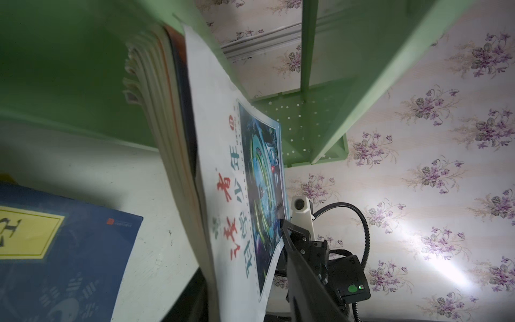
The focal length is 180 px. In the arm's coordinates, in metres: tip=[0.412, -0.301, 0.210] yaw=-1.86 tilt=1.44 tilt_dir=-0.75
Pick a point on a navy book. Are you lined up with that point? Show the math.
Navy book: at (67, 240)
Going straight down, the gripper lands at: (239, 264)
Gap right in the picture ~ 0.008 m (measured parallel to the ground, though from here the point appears left of the landing spot)
Gap up in the picture ~ 0.025 m
Picture right, in the arm's axes = (cos(yaw), sin(yaw)) = (cos(-1.86), sin(-1.86)) = (-0.285, -0.958)
Picture up, in the arm's axes = (-sin(yaw), cos(yaw)) = (0.958, -0.285)
Move = gap right * picture right + gap up * picture up = 0.008 * (-0.285, -0.958) + 0.025 * (0.958, -0.285) = (0.022, -0.015) m
Target = tip + move = (0.412, -0.301) + (0.022, -0.015) = (0.434, -0.316) m
Length of the move = sqrt(0.022**2 + (-0.015)**2) = 0.027 m
Lined up (within 0.02 m)? 0.027 >= 0.02, so no
